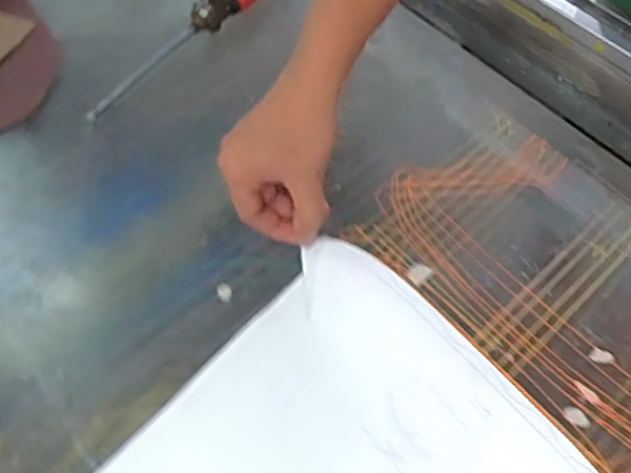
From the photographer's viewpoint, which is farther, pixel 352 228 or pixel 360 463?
pixel 352 228

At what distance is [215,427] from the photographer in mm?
430

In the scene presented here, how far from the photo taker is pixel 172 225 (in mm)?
529

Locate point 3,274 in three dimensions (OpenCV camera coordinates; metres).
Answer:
(-0.222, 0.026, 0.509)

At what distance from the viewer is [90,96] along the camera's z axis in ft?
1.90

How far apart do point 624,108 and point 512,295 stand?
0.21m

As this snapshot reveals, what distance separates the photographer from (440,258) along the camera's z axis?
0.46 m

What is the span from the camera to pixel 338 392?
432 millimetres

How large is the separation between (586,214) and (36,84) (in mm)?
511

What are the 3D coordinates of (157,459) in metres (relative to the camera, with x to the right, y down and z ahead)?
(-0.093, 0.137, 0.422)

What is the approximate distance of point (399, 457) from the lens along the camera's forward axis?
1.330 feet

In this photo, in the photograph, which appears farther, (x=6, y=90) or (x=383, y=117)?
(x=6, y=90)

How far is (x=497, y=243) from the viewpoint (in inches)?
18.08

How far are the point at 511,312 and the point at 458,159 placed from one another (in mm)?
139

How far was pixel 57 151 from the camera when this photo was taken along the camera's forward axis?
0.56 m

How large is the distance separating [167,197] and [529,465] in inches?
13.78

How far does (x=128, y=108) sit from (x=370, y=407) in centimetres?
33.4

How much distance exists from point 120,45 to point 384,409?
41.4cm

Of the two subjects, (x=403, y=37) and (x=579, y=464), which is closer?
(x=579, y=464)

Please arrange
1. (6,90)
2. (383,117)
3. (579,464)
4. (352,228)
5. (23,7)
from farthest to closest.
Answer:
1. (23,7)
2. (6,90)
3. (383,117)
4. (352,228)
5. (579,464)

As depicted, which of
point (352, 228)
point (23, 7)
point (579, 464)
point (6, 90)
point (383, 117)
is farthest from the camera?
point (23, 7)

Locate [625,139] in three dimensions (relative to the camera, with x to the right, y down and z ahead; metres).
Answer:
(0.276, -0.086, 0.507)

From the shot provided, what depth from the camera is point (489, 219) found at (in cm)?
46.9
